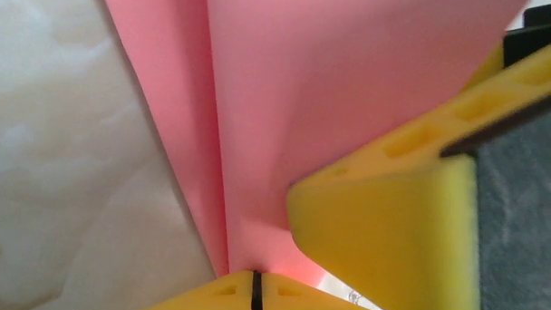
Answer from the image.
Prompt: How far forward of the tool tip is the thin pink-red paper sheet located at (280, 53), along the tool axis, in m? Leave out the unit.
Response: 0.026

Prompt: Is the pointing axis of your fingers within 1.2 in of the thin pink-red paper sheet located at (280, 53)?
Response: no

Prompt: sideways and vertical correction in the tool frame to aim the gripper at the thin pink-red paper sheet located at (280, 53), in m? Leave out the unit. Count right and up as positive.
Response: 0.006, 0.056

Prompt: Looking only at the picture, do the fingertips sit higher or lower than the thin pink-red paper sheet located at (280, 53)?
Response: lower

